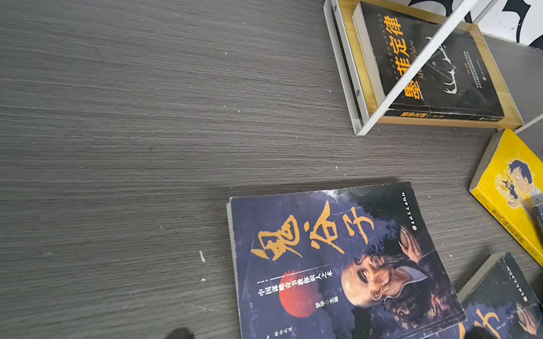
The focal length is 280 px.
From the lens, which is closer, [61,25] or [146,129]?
[146,129]

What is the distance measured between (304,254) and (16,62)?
289mm

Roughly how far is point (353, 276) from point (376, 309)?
0.035m

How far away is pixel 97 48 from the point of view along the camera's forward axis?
0.313 metres

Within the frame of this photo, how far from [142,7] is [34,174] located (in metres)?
0.195

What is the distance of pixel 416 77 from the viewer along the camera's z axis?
32.8 cm

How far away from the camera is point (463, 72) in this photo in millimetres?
357

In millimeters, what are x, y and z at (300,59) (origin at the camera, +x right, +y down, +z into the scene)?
(42, -132, 369)

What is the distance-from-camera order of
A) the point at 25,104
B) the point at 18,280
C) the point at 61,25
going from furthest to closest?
the point at 61,25 > the point at 25,104 > the point at 18,280

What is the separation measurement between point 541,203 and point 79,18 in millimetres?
574

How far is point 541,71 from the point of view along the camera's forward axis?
53.0cm

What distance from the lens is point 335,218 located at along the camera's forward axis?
27.2 centimetres

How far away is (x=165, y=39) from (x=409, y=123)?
29.1 cm

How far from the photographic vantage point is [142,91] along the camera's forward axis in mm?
303

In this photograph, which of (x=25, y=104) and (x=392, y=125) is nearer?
(x=25, y=104)

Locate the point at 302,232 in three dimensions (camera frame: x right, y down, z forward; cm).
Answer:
(3.1, 5.5, 25.8)

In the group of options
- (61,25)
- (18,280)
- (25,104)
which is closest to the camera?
(18,280)

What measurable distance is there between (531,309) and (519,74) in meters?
0.462

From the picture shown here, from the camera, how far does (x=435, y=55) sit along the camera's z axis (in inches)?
13.94

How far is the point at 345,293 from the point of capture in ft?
0.797

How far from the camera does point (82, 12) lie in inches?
12.85

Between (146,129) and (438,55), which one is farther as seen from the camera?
(438,55)

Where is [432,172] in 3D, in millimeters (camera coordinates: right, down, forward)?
(216, 3, 340)
